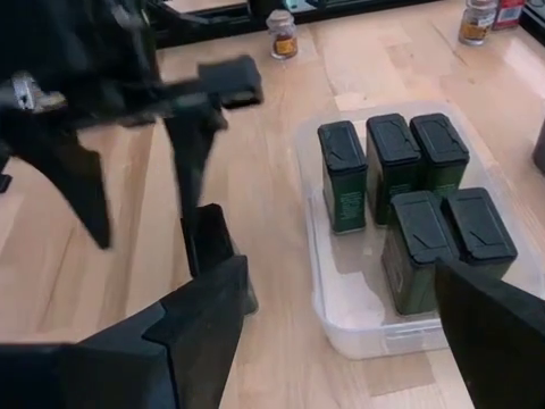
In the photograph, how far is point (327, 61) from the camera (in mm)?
523

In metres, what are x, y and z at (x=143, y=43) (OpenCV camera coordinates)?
(-0.076, -0.095, 0.224)

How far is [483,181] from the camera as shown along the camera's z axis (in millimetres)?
347

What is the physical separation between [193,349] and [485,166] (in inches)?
14.88

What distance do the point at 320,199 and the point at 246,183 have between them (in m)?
0.083

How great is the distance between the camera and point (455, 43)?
0.503 meters

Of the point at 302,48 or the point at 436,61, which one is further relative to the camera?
the point at 302,48

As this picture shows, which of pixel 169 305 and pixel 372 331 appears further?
pixel 372 331

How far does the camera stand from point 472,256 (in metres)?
0.211

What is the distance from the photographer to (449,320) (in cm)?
9.2

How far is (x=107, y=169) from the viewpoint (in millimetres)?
447

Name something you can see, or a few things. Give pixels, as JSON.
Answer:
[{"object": "clear tray", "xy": [378, 330]}]

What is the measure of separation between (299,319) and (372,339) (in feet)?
0.231

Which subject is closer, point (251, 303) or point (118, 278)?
point (251, 303)

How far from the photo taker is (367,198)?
1.152 feet

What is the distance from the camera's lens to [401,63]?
19.45 inches

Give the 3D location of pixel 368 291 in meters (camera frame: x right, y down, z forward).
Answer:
(0.080, 0.072, 0.298)

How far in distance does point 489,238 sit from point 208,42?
1.769 feet
